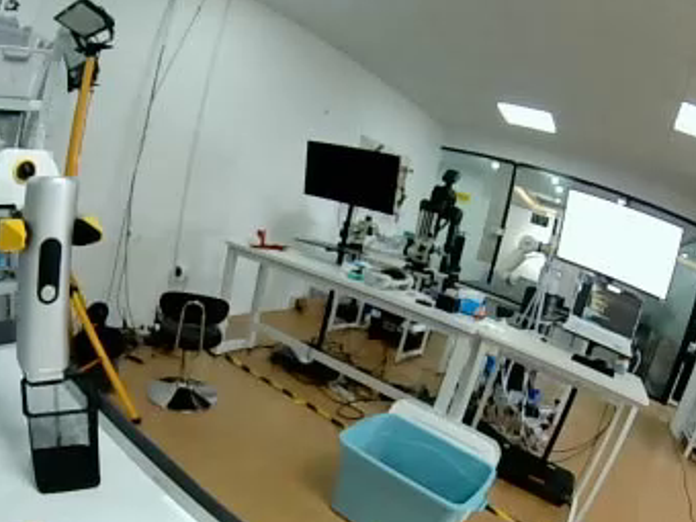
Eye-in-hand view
> Which one's further back, the point at [3, 477] or the point at [279, 9]?
The point at [279, 9]
> Which one's further back, the point at [475, 33] or the probe @ [48, 287]?
The point at [475, 33]
> Which one's further back, the point at [416, 105] or the point at [590, 328]?
The point at [416, 105]
